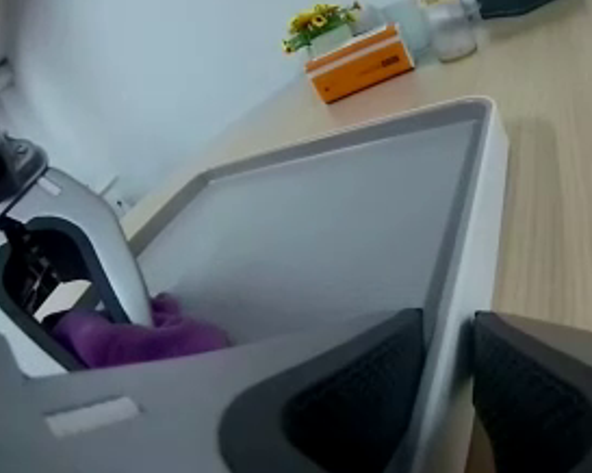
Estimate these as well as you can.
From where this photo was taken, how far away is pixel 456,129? 0.199 meters.
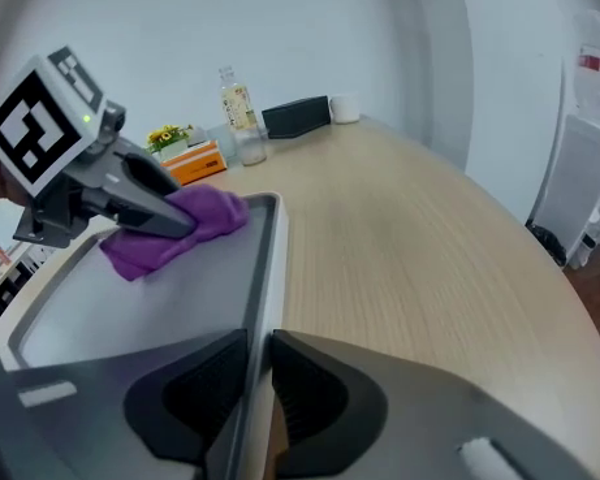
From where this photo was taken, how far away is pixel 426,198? 0.216 meters.
